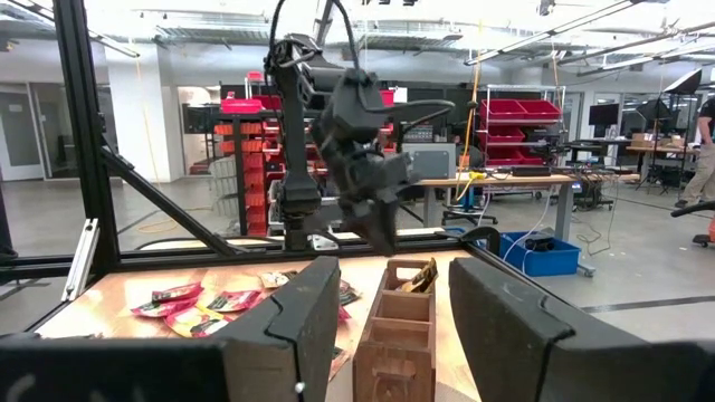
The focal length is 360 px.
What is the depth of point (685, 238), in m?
3.698
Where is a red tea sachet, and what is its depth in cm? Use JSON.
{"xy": [231, 302], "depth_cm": 56.1}
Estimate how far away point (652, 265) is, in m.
3.034
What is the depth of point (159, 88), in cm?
473.8
